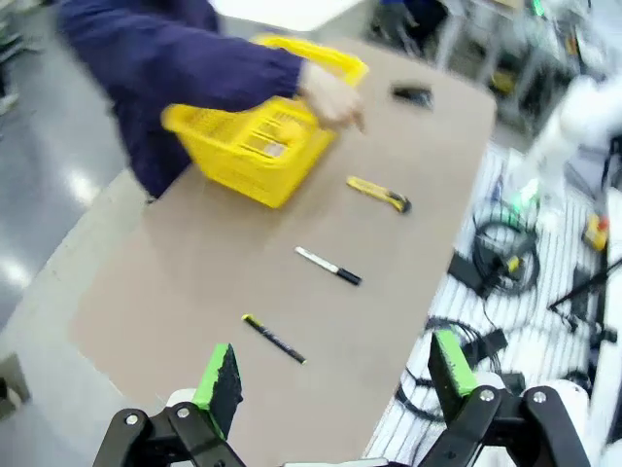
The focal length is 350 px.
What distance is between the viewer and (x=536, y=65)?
5.671 feet

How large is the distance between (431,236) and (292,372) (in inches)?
14.95

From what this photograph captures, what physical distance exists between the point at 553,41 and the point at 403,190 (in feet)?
6.076

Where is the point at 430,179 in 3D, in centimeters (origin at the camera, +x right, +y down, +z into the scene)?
(27.3, -13.3, 76.2)

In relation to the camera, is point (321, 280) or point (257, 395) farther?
point (321, 280)

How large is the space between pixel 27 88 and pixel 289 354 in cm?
369.0

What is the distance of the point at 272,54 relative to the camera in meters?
0.470

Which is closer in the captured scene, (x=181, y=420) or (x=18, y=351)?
(x=181, y=420)

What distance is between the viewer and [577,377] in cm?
64.4

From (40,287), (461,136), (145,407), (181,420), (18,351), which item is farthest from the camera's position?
(40,287)

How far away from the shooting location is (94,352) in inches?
21.86

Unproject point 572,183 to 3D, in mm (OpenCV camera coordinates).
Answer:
(1748, -364, 1859)

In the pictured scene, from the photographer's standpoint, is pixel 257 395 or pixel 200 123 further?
pixel 200 123

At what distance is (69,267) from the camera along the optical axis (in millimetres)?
1583

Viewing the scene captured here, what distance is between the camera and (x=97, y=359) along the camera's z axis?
549mm

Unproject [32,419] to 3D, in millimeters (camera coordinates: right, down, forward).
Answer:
(-1390, 910, 1184)

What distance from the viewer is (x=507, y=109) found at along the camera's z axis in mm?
2139

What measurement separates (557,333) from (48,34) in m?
5.320

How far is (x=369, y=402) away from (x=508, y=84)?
8.165 feet

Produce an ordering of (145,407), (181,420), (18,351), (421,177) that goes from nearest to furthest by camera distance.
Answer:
(181,420) → (145,407) → (421,177) → (18,351)

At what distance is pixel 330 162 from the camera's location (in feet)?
2.528

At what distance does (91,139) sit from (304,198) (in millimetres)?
2080

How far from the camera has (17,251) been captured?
1.613m
